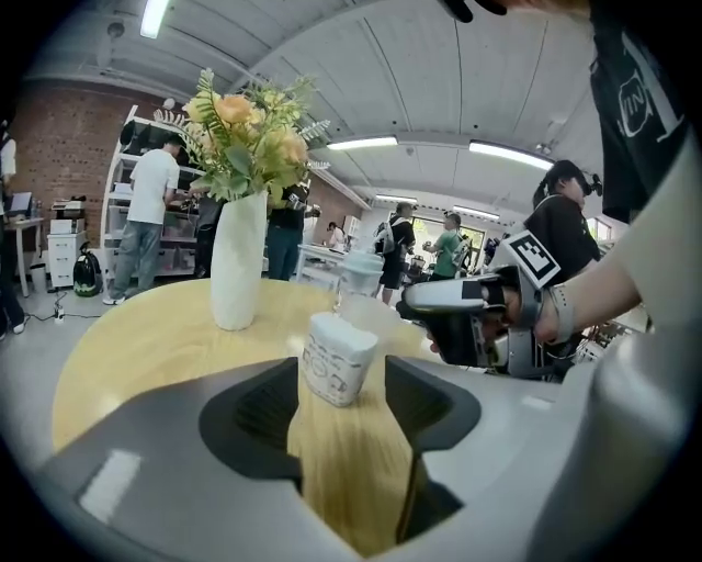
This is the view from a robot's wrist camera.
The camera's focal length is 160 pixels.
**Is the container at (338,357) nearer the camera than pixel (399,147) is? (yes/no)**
Yes

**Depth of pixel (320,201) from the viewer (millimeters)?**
Roughly 4354mm from the viewpoint.

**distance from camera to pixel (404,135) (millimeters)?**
2065mm from the camera.

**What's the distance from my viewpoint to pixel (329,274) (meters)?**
It's 1.567m away.

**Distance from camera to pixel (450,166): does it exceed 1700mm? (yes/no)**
Yes

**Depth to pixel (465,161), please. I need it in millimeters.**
Around 2276mm.

